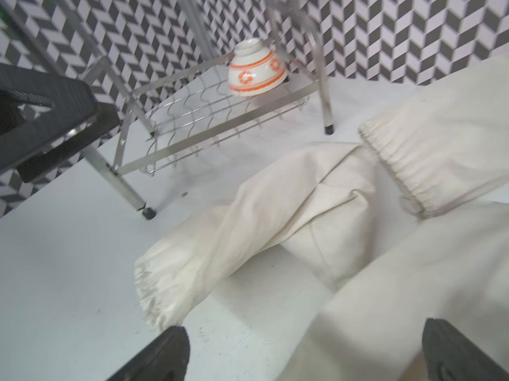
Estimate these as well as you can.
the move, not forward, that aims the claw at the orange-and-white bowl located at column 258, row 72?
left 5.4 cm, up 7.1 cm

